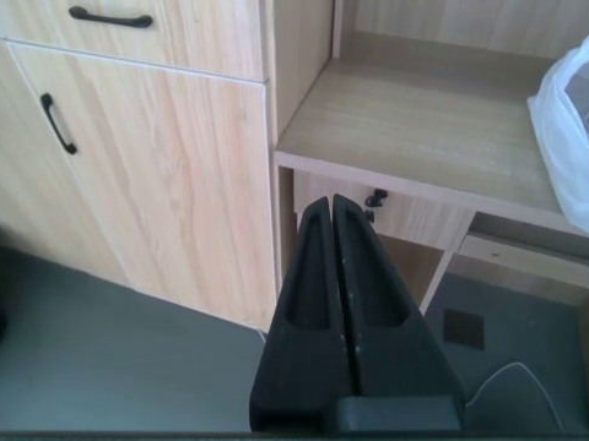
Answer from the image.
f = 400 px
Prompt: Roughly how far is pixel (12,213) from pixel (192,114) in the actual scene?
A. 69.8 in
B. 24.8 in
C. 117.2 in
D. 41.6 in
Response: B.

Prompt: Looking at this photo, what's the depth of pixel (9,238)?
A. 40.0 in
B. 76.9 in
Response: A.

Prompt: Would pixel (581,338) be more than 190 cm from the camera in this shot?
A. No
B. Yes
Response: A.

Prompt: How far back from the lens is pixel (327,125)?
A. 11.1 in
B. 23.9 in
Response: B.

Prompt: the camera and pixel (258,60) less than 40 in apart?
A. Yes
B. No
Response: A.

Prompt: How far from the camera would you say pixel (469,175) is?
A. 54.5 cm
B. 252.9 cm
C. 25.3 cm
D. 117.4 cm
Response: A.

